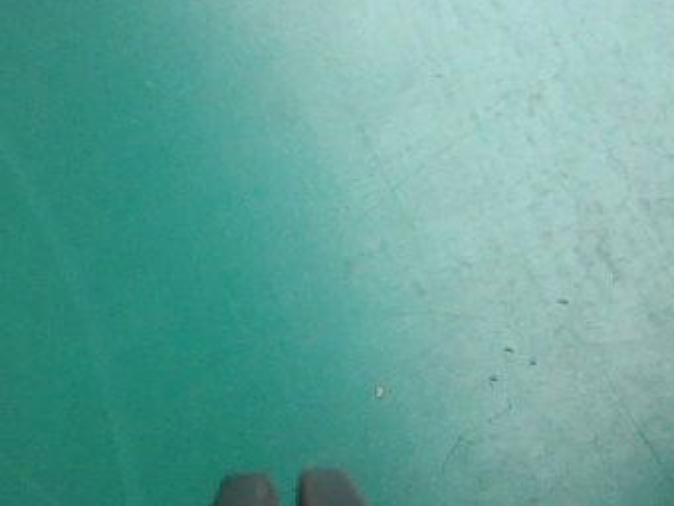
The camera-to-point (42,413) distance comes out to 44.5 cm.
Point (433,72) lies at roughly 46.1 cm from the camera.
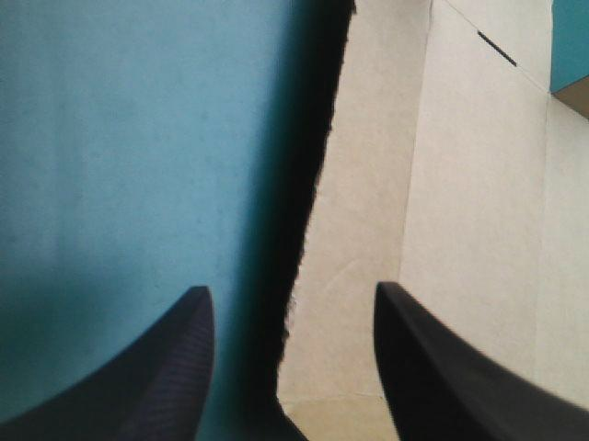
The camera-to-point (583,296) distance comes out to 42.9 cm.
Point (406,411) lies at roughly 9.6 cm from the camera.
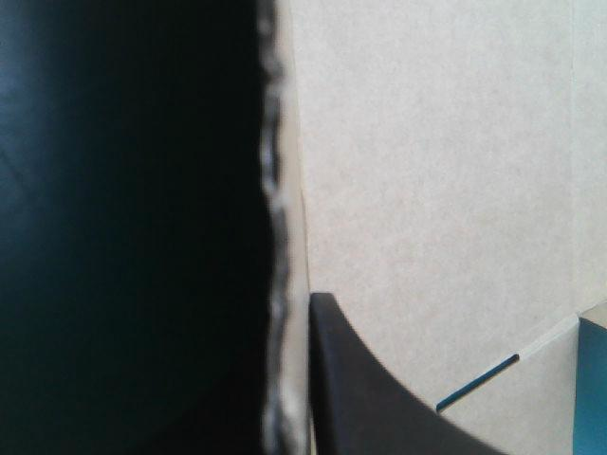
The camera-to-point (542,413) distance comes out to 24.6 cm.
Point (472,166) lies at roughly 19.8 cm from the camera.
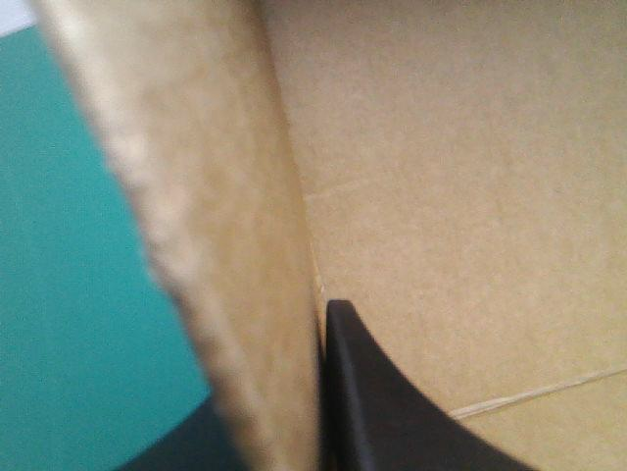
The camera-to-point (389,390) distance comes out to 7.9 cm.
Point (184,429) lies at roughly 6.9 cm from the camera.
